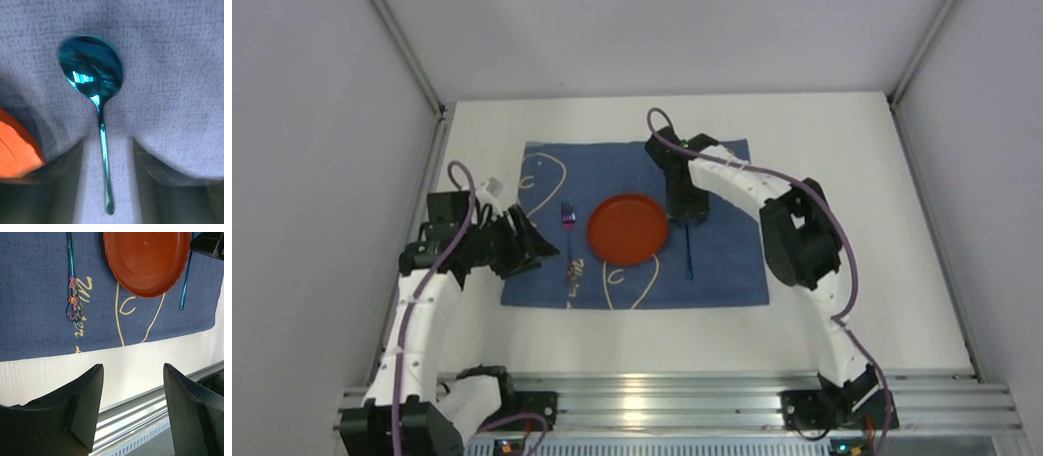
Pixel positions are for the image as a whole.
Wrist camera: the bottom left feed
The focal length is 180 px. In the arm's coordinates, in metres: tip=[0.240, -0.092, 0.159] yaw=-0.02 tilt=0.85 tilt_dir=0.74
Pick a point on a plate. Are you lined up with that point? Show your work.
Plate: pixel (145, 260)
Going straight down, the gripper lands at: (67, 332)
Offset right in the image ≈ 0.139 m
Offset up in the image ≈ 0.101 m
Image right, in the arm's axes = (cos(yaw), sin(yaw)) = (cos(-0.02), sin(-0.02)) = (1.000, -0.020)
Image up, in the arm's axes = (-sin(yaw), cos(yaw)) = (0.020, 1.000)
Move = offset right * image right + offset up * image up = 0.139 * (1.000, -0.020) + 0.101 * (0.020, 1.000) = (0.141, 0.098) m
New position = tip + move = (0.240, -0.092) + (0.141, 0.098) = (0.381, 0.006) m
Distance to move = sqrt(0.141^2 + 0.098^2) = 0.172 m
Lined up (within 0.02 m)? 0.172 >= 0.02, so no
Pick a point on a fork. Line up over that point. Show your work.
Fork: pixel (73, 301)
Going straight down, the gripper lands at: (67, 332)
Offset right in the image ≈ 0.012 m
Offset up in the image ≈ 0.042 m
Image right, in the arm's axes = (cos(yaw), sin(yaw)) = (cos(-0.02), sin(-0.02)) = (1.000, -0.020)
Image up, in the arm's axes = (-sin(yaw), cos(yaw)) = (0.020, 1.000)
Move = offset right * image right + offset up * image up = 0.012 * (1.000, -0.020) + 0.042 * (0.020, 1.000) = (0.013, 0.042) m
New position = tip + move = (0.240, -0.092) + (0.013, 0.042) = (0.253, -0.050) m
Distance to move = sqrt(0.013^2 + 0.042^2) = 0.044 m
Lined up before moving (within 0.02 m)? 0.044 >= 0.02, so no
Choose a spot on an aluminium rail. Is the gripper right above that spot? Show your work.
Aluminium rail: pixel (153, 408)
Going straight down, the gripper lands at: (67, 332)
Offset right in the image ≈ 0.195 m
Offset up in the image ≈ -0.234 m
Image right, in the arm's axes = (cos(yaw), sin(yaw)) = (cos(-0.02), sin(-0.02)) = (1.000, -0.020)
Image up, in the arm's axes = (-sin(yaw), cos(yaw)) = (0.020, 1.000)
Move = offset right * image right + offset up * image up = 0.195 * (1.000, -0.020) + (-0.234) * (0.020, 1.000) = (0.190, -0.238) m
New position = tip + move = (0.240, -0.092) + (0.190, -0.238) = (0.430, -0.330) m
Distance to move = sqrt(0.190^2 + (-0.238)^2) = 0.305 m
Lined up (within 0.02 m)? 0.305 >= 0.02, so no
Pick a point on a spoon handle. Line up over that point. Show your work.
Spoon handle: pixel (184, 288)
Going straight down, the gripper lands at: (67, 332)
Offset right in the image ≈ 0.256 m
Offset up in the image ≈ 0.053 m
Image right, in the arm's axes = (cos(yaw), sin(yaw)) = (cos(-0.02), sin(-0.02)) = (1.000, -0.020)
Image up, in the arm's axes = (-sin(yaw), cos(yaw)) = (0.020, 1.000)
Move = offset right * image right + offset up * image up = 0.256 * (1.000, -0.020) + 0.053 * (0.020, 1.000) = (0.257, 0.048) m
New position = tip + move = (0.240, -0.092) + (0.257, 0.048) = (0.497, -0.044) m
Distance to move = sqrt(0.257^2 + 0.048^2) = 0.261 m
Lined up before moving (within 0.02 m)? 0.261 >= 0.02, so no
